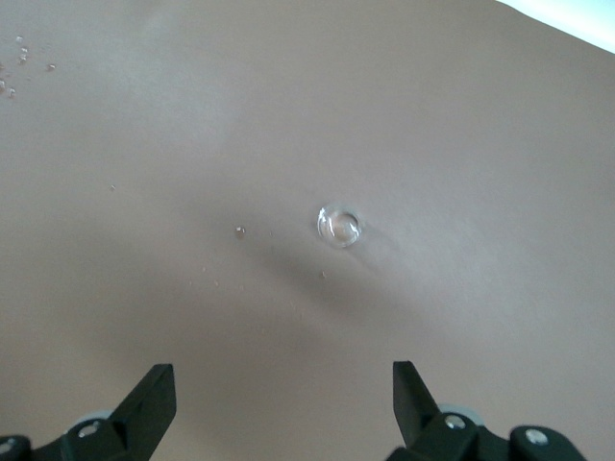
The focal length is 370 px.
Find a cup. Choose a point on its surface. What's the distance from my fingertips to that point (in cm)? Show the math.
Where the fingertips would meet: at (285, 367), depth ≈ 16.4 cm
Cup: at (338, 227), depth ≈ 48.7 cm
Ahead = object depth - fingertip depth = 48.7 - 16.4 = 32.3 cm
Right of the fingertips ≈ 4.9 cm
Down from the fingertips ≈ -6.6 cm
Total distance = √(ahead² + right² + down²) = √(32.3² + 4.9² + (-6.6)²) = 33.3 cm
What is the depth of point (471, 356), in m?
0.444
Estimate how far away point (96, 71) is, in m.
0.578
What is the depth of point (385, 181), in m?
0.477
